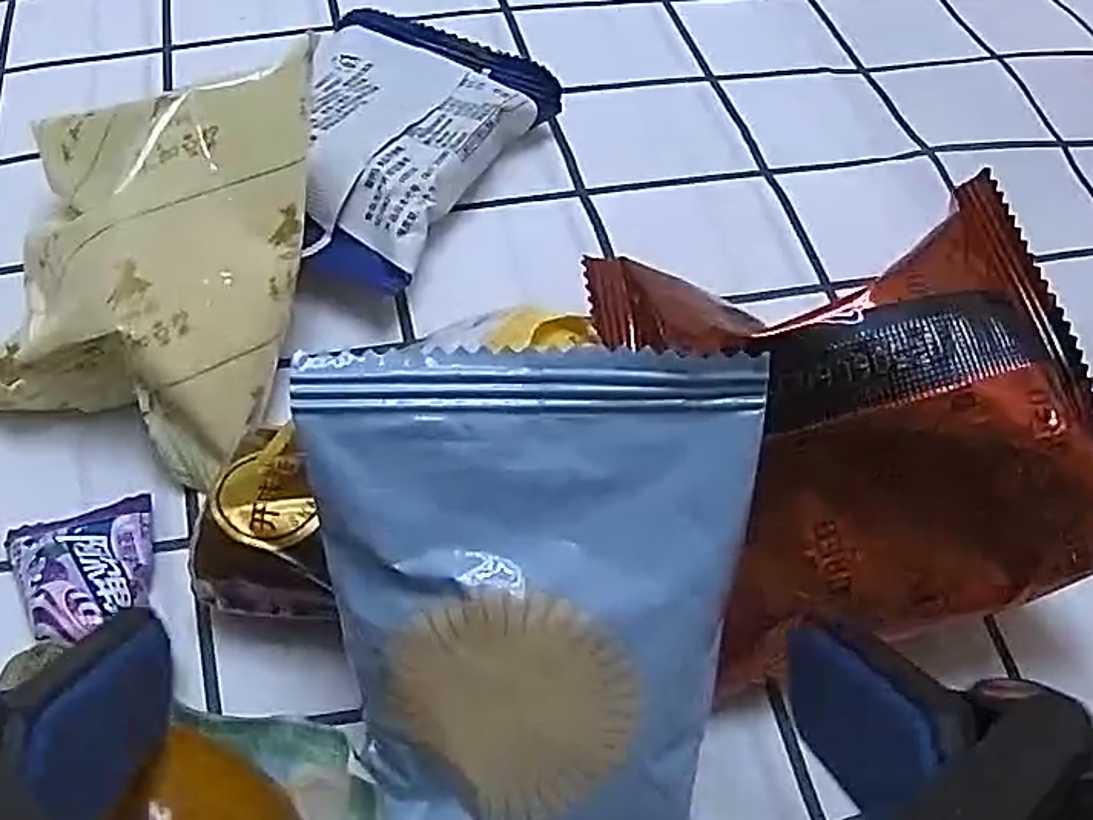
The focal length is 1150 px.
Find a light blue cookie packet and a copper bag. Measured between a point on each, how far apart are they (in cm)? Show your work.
Light blue cookie packet: pixel (536, 568), depth ≈ 14.8 cm
Copper bag: pixel (926, 467), depth ≈ 16.9 cm
Offset across the image ≈ 6.3 cm
Depth offset = 16.9 - 14.8 = 2.1 cm
Distance = √(offset across the image² + depth offset²) = √(6.3² + 2.1²) = 6.6 cm
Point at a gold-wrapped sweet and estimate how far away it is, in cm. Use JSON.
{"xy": [264, 507], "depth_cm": 17.9}
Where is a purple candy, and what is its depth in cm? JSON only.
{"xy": [80, 556], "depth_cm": 19.2}
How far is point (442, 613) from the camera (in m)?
0.149
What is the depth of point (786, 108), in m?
0.294
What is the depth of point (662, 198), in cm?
26.9
